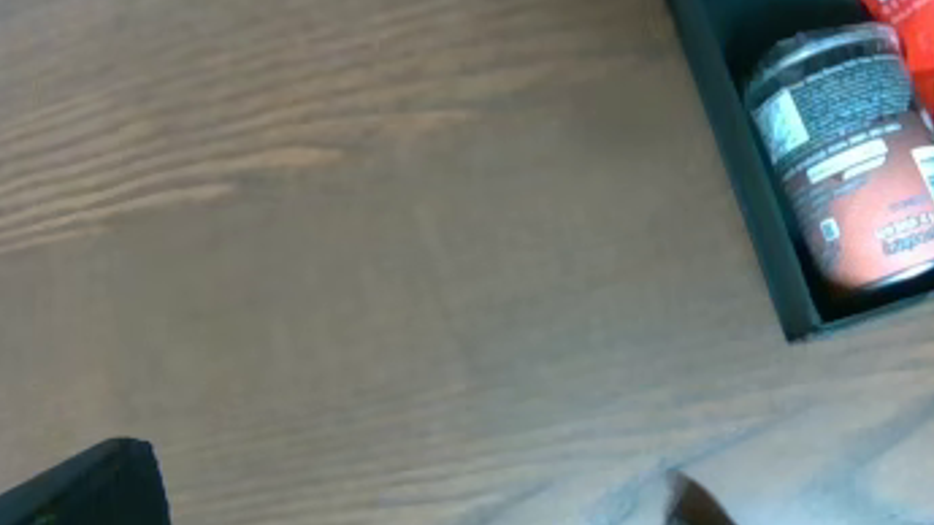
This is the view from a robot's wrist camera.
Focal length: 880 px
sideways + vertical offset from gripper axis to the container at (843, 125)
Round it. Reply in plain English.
The gripper should go 11 centimetres right and 6 centimetres down.
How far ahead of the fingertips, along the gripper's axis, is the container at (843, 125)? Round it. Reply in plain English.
26 centimetres along the approach axis.
